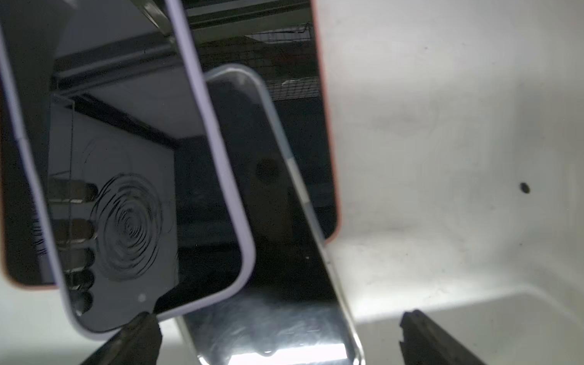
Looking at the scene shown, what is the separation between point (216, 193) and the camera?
12.1 centimetres

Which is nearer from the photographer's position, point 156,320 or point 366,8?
point 156,320

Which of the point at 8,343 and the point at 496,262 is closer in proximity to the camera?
the point at 8,343

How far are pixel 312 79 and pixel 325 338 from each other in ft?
0.413

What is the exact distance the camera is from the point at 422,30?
147 mm

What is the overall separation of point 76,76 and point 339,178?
13.5cm

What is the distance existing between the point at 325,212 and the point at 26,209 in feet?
0.468

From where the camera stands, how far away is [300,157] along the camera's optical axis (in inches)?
5.24

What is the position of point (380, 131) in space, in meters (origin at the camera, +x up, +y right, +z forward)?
(0.027, 0.049, 0.146)

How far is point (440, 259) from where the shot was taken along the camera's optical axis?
0.504 feet

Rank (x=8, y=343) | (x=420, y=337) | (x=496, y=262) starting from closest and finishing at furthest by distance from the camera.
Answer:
(x=420, y=337) → (x=8, y=343) → (x=496, y=262)

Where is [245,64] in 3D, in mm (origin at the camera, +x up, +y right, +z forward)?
(56, -24, 127)

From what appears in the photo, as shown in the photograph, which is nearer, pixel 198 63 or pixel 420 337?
pixel 420 337

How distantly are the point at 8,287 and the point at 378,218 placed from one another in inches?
7.46

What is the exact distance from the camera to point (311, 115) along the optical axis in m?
0.134

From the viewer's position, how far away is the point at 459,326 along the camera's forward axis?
157 millimetres

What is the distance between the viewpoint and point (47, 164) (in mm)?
107

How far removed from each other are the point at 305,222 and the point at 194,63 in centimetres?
9.0

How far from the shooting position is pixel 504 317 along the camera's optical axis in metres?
0.161

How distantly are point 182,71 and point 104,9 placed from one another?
4.4cm

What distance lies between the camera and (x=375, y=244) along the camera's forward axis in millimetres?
147

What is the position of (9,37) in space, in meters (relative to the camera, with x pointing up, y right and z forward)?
(0.061, -0.128, 0.108)

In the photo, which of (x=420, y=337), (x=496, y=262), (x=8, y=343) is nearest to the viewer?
(x=420, y=337)
